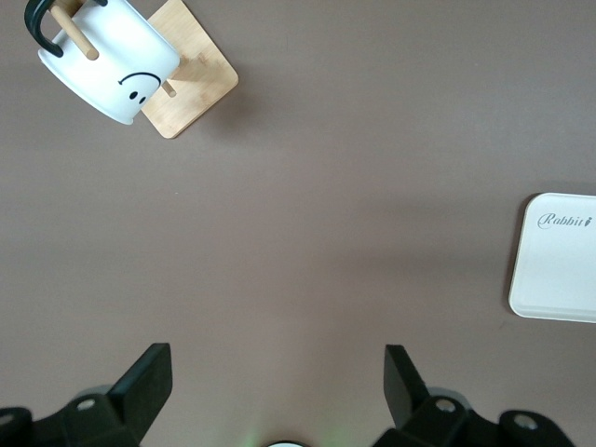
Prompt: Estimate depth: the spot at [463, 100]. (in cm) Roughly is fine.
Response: Around 58 cm.

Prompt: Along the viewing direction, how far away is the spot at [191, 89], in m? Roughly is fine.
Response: Close to 0.59 m.

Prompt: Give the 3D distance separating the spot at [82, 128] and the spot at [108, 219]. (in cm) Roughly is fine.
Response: My estimate is 16 cm.

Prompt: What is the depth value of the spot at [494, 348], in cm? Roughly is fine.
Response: That's 66 cm.

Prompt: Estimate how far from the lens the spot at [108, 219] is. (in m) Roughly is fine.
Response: 0.64 m or so.

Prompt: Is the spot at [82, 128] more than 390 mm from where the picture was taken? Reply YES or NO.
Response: YES.

